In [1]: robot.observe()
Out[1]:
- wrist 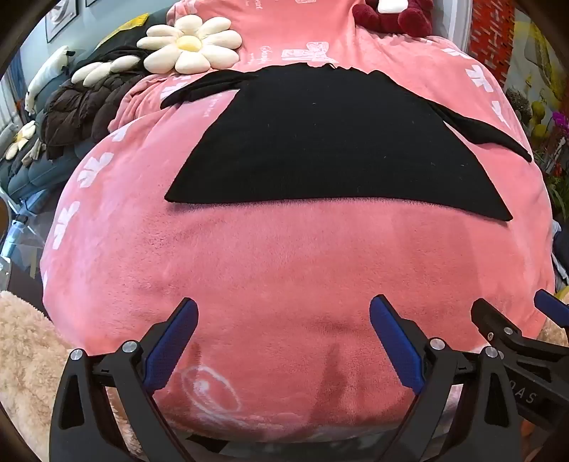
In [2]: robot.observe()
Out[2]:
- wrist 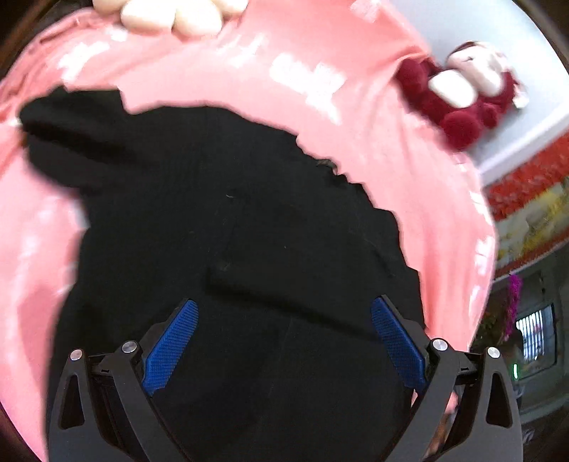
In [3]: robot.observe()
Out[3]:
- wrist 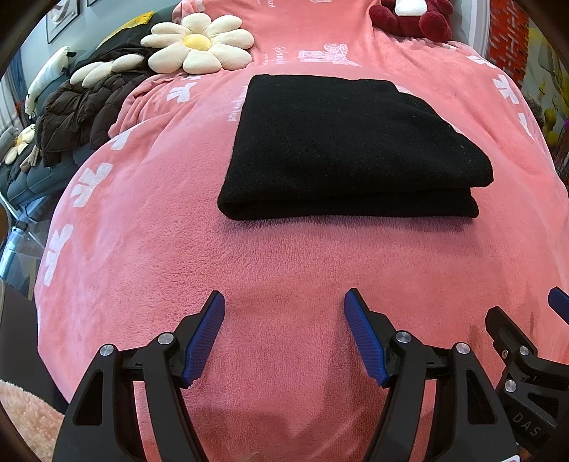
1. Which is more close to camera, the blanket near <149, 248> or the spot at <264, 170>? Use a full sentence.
Of the blanket near <149, 248> and the spot at <264, 170>, the camera is closer to the spot at <264, 170>.
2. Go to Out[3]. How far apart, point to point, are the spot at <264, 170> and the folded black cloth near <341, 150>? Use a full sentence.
From the spot at <264, 170> to the folded black cloth near <341, 150> it is 0.050m.
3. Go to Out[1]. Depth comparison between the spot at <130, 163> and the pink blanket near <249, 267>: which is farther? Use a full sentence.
Given the spot at <130, 163> and the pink blanket near <249, 267>, the farther one from the lens is the spot at <130, 163>.
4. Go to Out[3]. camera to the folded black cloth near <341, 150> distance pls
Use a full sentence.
The camera is separated from the folded black cloth near <341, 150> by 0.126m.
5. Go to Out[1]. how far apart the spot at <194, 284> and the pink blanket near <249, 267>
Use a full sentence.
The distance separating the spot at <194, 284> and the pink blanket near <249, 267> is roughly 0.047m.
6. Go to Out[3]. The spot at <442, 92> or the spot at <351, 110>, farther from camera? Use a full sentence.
Looking at the spot at <442, 92> and the spot at <351, 110>, the one further back is the spot at <442, 92>.
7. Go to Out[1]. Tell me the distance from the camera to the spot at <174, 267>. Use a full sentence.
Along the camera's viewing axis, the spot at <174, 267> is 0.171m out.
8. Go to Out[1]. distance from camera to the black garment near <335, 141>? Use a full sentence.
The black garment near <335, 141> lies at roughly 0.226m from the camera.
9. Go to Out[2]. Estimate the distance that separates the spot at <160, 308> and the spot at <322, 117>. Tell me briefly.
Straight-line distance, the spot at <160, 308> to the spot at <322, 117>: 0.490m.
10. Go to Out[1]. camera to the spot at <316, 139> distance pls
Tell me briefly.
The spot at <316, 139> is at a depth of 0.227m.
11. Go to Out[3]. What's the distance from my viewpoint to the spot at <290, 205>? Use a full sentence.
The picture puts the spot at <290, 205> at a depth of 0.140m.
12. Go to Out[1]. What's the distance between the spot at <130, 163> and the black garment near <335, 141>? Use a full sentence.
The real-world distance between the spot at <130, 163> and the black garment near <335, 141> is approximately 0.324m.
